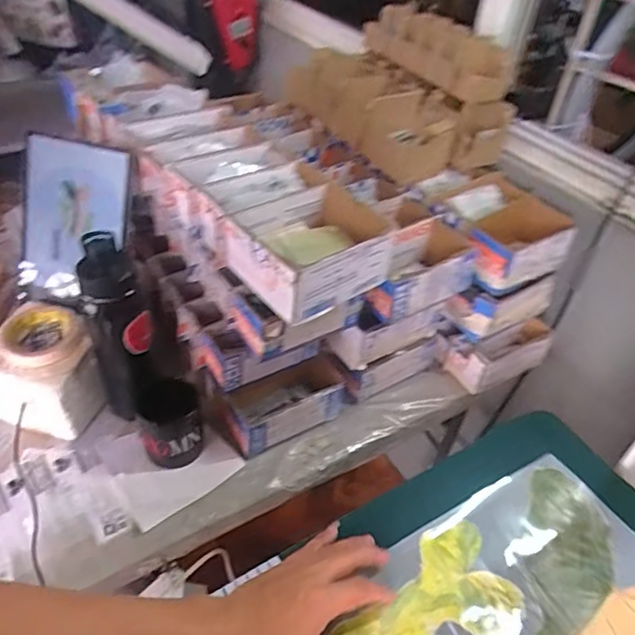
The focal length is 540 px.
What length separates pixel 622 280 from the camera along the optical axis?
2.686 feet

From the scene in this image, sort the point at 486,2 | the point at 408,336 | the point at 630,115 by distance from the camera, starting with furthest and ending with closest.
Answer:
1. the point at 630,115
2. the point at 486,2
3. the point at 408,336

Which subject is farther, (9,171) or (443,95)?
(9,171)

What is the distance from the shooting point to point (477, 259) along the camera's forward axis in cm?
75.0

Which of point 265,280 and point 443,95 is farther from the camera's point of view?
point 443,95

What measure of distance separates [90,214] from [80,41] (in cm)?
197.7

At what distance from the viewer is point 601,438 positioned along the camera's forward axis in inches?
37.30

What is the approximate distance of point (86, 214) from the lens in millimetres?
723

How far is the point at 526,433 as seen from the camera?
0.63 meters

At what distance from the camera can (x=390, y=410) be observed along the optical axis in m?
0.82

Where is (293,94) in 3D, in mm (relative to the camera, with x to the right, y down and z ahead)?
(-46, -429, 1032)

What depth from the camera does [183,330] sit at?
29.77 inches

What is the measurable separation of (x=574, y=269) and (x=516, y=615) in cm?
53.7

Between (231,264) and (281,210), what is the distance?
94 millimetres

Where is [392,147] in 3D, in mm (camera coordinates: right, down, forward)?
(127, -286, 903)

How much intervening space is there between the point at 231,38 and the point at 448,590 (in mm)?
1520

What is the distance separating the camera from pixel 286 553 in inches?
20.09

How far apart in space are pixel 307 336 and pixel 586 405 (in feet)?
1.85

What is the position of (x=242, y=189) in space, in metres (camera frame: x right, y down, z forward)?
(-0.094, -0.159, 0.670)

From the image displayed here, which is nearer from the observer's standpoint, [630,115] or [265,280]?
[265,280]

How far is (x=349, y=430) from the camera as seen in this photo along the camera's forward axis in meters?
0.78

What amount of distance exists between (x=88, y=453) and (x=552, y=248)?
0.72 metres

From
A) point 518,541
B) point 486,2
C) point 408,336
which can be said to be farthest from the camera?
point 486,2
